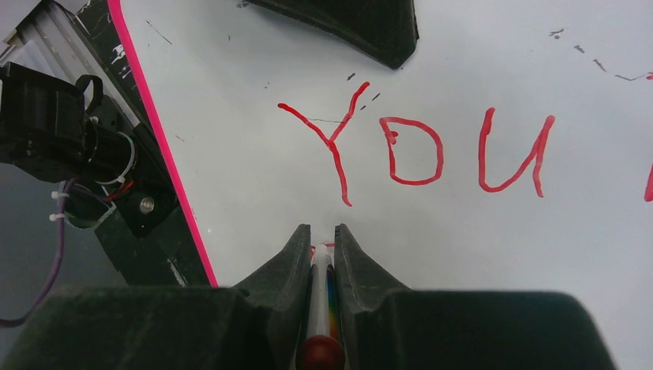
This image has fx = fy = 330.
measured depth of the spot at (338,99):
0.149 meters
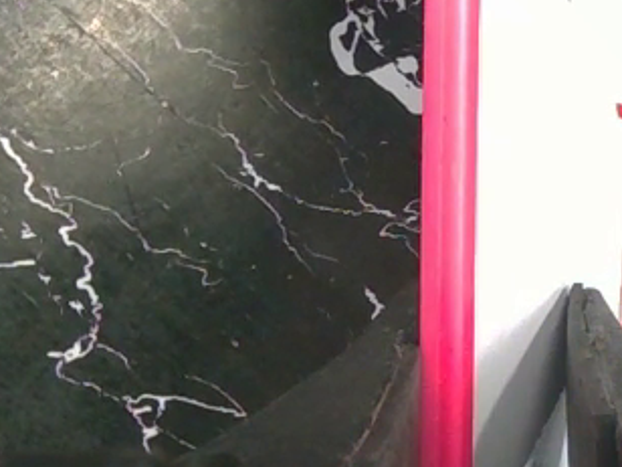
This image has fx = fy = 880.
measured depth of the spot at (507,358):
0.117 meters
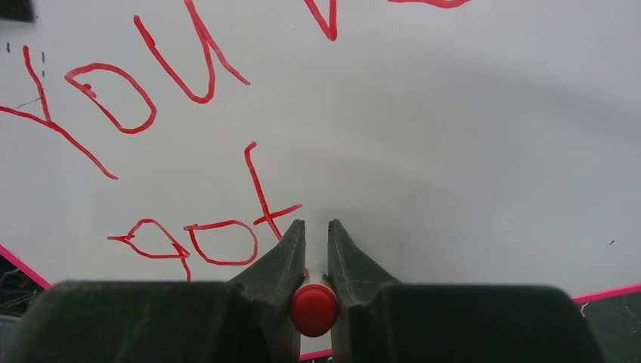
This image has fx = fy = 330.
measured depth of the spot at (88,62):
0.137 meters
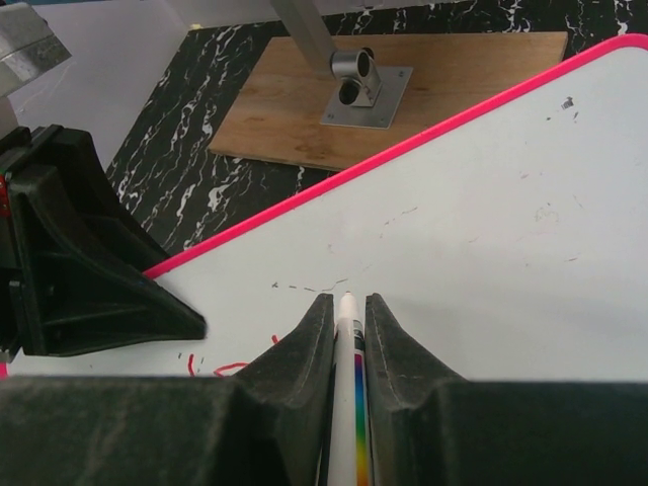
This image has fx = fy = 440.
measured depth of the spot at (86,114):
0.752 meters
